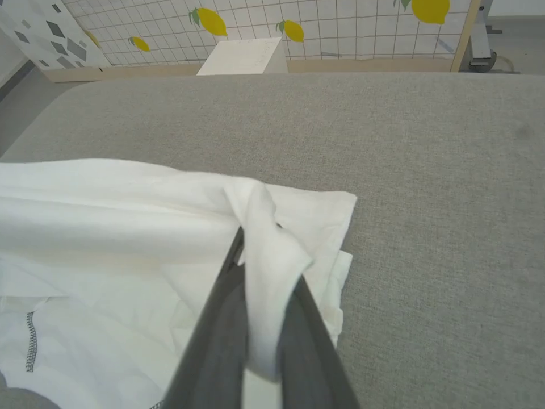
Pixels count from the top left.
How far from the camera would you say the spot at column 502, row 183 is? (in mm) around 217 millimetres
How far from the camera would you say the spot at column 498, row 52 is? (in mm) around 799 millimetres
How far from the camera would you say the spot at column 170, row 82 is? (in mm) around 424 millimetres
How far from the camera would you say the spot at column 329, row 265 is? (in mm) around 196 millimetres
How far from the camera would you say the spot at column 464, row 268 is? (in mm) around 191 millimetres
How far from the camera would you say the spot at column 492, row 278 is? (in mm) around 185 millimetres
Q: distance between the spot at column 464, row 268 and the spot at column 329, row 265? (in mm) around 87 millimetres
